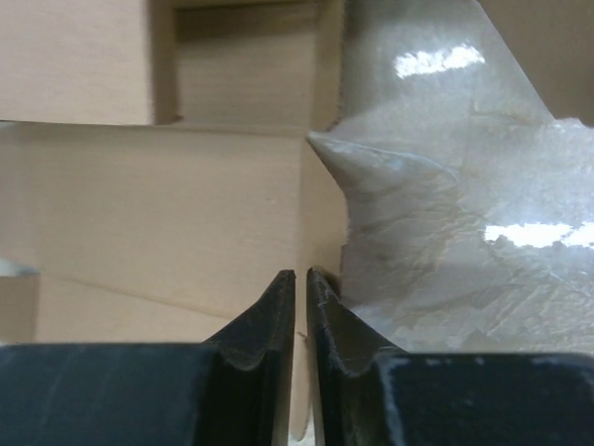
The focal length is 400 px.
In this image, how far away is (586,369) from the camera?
0.103ft

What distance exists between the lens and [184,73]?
6.99 inches

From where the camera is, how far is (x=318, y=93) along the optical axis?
15.8cm

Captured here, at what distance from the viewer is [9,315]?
0.238m

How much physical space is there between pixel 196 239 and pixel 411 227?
102 mm

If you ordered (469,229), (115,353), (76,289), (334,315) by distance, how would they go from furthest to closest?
1. (76,289)
2. (469,229)
3. (334,315)
4. (115,353)

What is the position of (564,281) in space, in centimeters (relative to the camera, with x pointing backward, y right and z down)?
(-13.9, 9.6, 2.1)

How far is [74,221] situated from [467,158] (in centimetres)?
20.2

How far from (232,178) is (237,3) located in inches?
2.77

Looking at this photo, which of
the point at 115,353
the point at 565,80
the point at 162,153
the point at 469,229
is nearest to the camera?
the point at 115,353

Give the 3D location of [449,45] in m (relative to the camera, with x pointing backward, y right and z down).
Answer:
(-0.137, 0.053, -0.061)

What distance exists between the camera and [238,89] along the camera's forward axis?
0.558ft

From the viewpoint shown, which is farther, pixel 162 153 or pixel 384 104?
pixel 162 153

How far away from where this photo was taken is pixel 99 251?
0.714ft

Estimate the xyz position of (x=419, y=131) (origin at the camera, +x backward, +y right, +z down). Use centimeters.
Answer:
(-14.7, 4.5, -3.4)

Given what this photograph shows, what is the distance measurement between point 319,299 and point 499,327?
8.5 cm

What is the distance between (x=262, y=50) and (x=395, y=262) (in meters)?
0.102

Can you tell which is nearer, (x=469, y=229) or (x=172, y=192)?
(x=469, y=229)

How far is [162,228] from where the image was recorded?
19.9cm

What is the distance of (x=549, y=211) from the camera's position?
0.136m

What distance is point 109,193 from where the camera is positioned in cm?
20.7

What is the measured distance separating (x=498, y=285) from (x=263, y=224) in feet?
0.324
